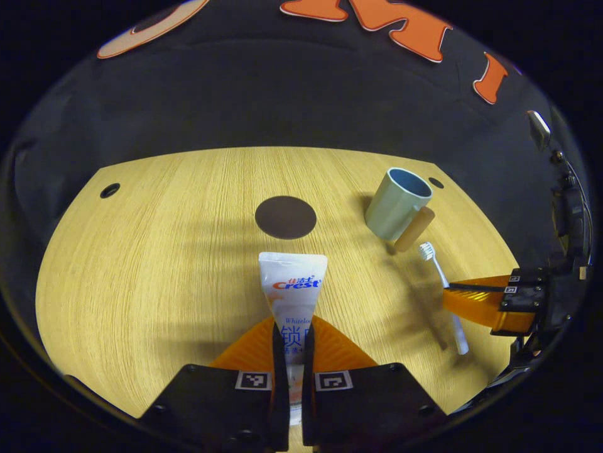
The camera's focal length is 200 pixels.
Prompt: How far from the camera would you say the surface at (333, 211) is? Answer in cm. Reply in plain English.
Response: Relative to the camera, the surface at (333, 211) sits at a depth of 32.7 cm.

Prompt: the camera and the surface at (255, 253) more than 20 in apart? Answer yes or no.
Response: no

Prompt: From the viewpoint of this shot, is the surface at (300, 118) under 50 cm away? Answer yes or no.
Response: yes

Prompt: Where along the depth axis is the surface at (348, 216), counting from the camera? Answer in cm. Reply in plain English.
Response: The surface at (348, 216) is at a depth of 32.4 cm.

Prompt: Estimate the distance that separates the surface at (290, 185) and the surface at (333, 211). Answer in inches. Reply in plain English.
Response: Straight-line distance, the surface at (290, 185) to the surface at (333, 211): 3.8 in.

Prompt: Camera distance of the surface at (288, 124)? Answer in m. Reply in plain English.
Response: The z-distance from the camera to the surface at (288, 124) is 0.387 m.

